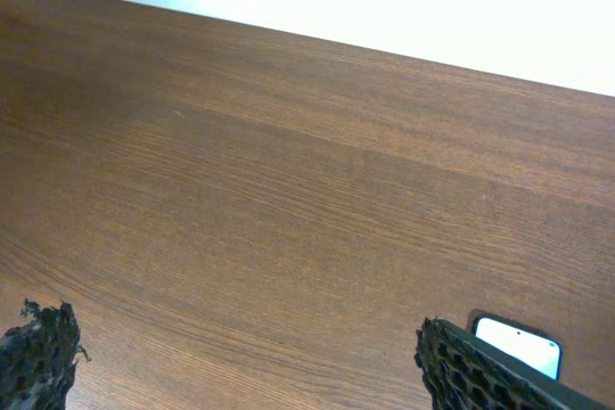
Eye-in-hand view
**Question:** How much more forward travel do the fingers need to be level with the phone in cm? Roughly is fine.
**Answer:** 19 centimeters

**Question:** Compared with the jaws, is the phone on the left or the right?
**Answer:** Right

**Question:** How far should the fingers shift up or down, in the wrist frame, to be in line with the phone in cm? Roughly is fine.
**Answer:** Down 20 centimeters

